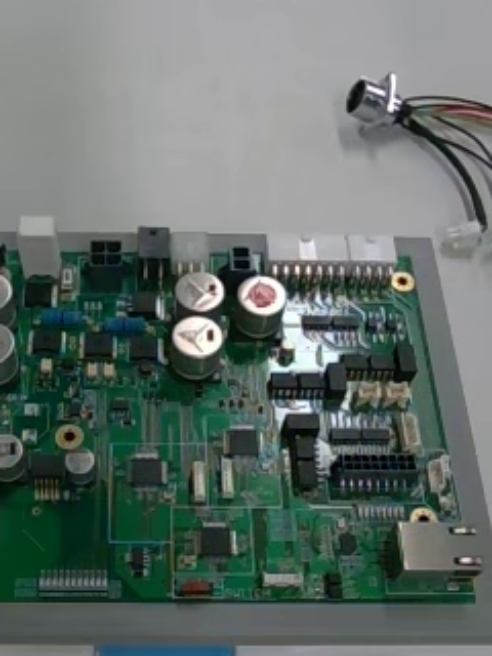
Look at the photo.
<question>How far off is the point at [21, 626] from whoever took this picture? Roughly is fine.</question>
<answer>About 23 centimetres from the camera.</answer>
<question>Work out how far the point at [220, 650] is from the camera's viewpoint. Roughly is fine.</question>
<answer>It's 27 centimetres away.</answer>
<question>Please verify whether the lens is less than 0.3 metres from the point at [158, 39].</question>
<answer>no</answer>
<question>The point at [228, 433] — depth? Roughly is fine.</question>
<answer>28 centimetres, roughly.</answer>
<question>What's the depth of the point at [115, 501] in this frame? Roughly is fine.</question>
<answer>Depth: 26 centimetres.</answer>
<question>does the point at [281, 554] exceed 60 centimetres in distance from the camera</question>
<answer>no</answer>
